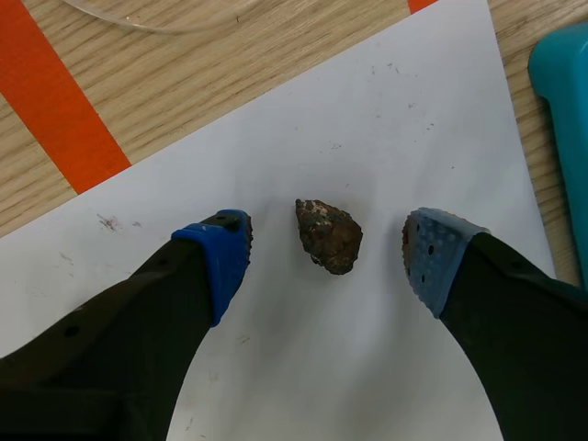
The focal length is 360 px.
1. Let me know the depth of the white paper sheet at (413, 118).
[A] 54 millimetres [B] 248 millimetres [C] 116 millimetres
C
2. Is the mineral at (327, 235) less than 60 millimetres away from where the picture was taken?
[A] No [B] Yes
A
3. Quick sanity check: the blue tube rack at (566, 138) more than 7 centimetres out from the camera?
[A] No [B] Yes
B
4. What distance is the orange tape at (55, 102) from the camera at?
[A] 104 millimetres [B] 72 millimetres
A
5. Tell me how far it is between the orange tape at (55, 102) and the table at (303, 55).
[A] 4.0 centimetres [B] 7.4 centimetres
B
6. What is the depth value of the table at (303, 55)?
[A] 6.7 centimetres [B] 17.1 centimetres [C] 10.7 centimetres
C
